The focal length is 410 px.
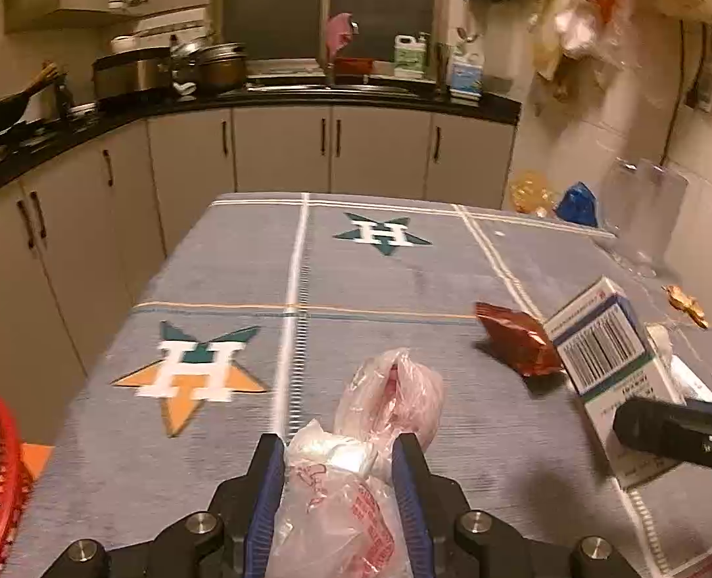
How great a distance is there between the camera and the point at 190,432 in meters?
0.203

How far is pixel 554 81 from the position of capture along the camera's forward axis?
3.201ft

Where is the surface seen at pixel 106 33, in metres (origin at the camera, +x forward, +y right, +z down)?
(1.519, -1.271, -1.416)

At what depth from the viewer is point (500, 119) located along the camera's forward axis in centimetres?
141.3

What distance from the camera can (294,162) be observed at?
1.491 meters

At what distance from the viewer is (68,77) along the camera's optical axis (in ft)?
4.477

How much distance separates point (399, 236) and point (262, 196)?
0.204m

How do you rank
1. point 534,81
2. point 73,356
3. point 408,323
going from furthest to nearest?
point 534,81, point 73,356, point 408,323

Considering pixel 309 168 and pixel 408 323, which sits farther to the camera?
pixel 309 168

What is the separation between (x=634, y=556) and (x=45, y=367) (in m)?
1.198

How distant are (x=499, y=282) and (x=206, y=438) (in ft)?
0.998

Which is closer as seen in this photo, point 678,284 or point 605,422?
point 605,422

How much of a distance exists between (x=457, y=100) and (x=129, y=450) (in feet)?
6.114

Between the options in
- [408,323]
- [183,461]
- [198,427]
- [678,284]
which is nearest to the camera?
[183,461]

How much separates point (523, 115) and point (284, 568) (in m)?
1.604

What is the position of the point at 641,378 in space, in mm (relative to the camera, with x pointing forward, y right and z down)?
(119, 106, 29)

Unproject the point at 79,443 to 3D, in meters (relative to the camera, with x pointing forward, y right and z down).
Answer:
(0.181, -0.160, 0.084)

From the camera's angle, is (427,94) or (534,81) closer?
(534,81)

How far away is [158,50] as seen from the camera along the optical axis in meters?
1.253

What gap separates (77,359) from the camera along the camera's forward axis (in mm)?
996

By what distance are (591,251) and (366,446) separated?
517 mm

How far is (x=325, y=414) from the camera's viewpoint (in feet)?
0.739

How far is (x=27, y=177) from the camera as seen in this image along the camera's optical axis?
2.393ft
